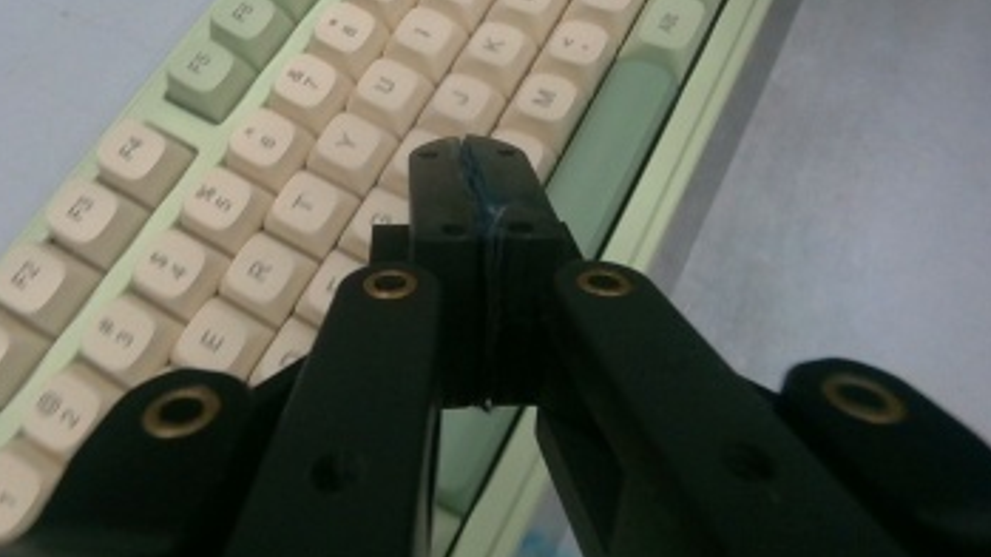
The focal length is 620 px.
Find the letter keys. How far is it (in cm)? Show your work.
Position in the image: (396, 103)
Opposite edges: (360, 78), (418, 109)
Size in pixels = √((418 - 360)² + (109 - 78)²) = 66 px
True size ≈ 1.7 cm
Depth = focal length × true size / size in pixels = 620 × 1.7 / 66 = 16.0 cm
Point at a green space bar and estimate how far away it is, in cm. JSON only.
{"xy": [614, 126], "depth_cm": 14.9}
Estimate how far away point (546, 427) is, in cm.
8.6
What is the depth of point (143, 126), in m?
0.154
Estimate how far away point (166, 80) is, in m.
0.169
